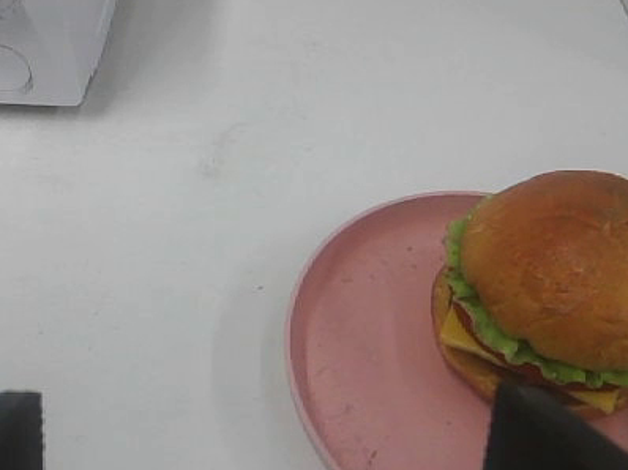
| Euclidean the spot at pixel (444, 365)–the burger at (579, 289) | 9.8 cm |
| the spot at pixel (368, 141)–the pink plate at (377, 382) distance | 19.2 cm |
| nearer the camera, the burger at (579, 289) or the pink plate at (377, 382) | The burger |
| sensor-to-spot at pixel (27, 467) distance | 10.8 cm |
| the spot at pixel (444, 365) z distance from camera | 40.4 cm |
